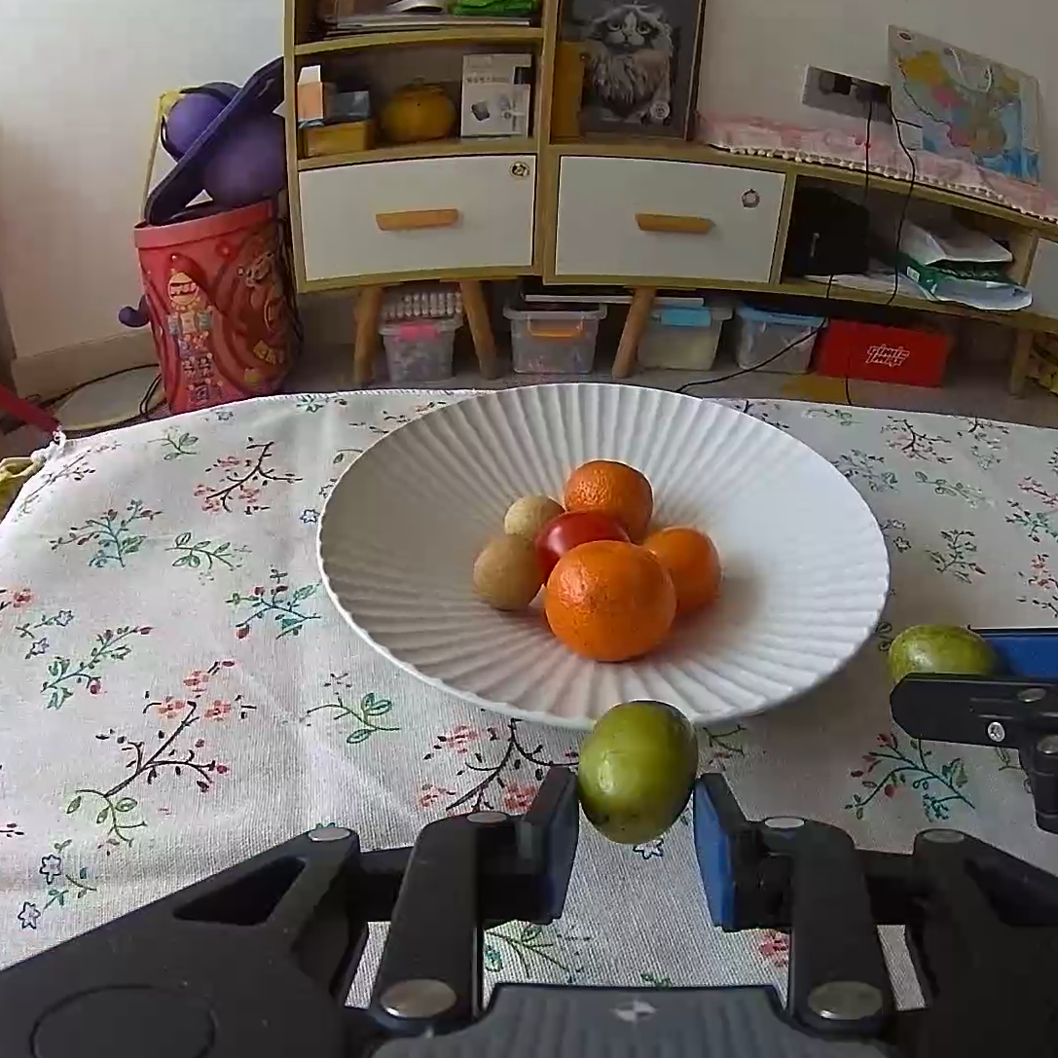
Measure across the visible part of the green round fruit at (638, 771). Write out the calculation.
Physical span: about 3.1 cm
Edge pixels: (638, 702), (638, 844)
Span in pixels = 844 - 702 = 142 px
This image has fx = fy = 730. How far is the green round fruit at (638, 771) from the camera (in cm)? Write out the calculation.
Distance = focal length * physical span / span in pixels = 730 * 3.1 / 142 = 15.9 cm
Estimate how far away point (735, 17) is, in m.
0.96
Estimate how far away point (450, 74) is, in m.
0.91
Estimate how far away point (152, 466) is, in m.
0.30
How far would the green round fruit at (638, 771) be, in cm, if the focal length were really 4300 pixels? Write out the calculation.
Distance = focal length * physical span / span in pixels = 4300 * 3.1 / 142 = 93.9 cm
